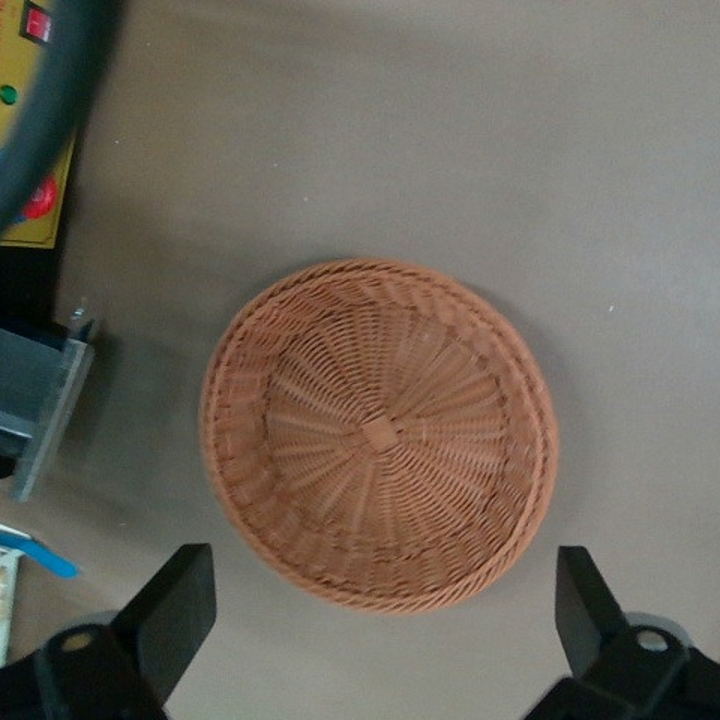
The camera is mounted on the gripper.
Input: Check the distance from my fingertips to the basket at (381, 435). (Unit: cm)
Output: approximately 33.6 cm
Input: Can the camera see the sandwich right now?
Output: no
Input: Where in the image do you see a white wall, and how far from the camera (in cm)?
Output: not in the image
